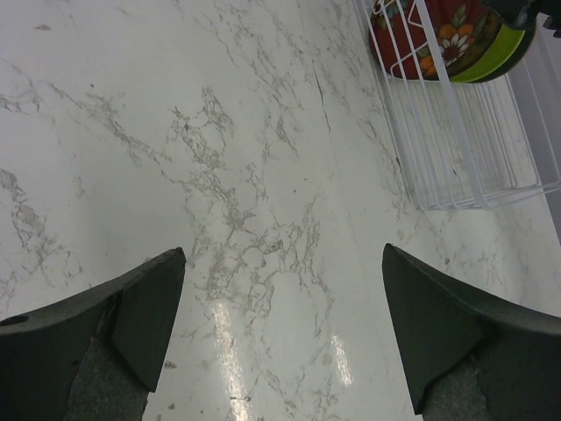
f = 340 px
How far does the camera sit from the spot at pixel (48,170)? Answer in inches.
11.1
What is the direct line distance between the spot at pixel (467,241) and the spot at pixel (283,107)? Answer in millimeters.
355
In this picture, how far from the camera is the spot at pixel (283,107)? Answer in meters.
0.413
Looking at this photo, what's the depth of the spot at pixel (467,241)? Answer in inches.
21.0
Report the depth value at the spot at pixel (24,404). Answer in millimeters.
62
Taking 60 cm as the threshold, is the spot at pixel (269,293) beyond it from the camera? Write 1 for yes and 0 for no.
0
